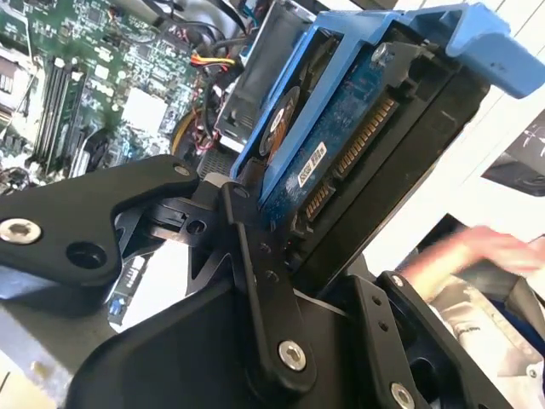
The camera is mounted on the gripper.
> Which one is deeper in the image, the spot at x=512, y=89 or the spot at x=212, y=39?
The spot at x=212, y=39
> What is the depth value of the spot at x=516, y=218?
22.7 in
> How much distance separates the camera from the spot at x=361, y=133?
3.5 in
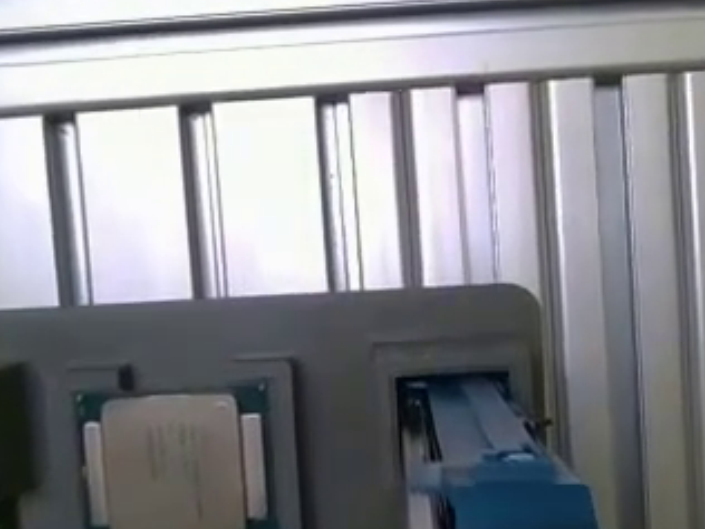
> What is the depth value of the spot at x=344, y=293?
9.8 in
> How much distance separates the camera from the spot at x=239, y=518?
9.3 in
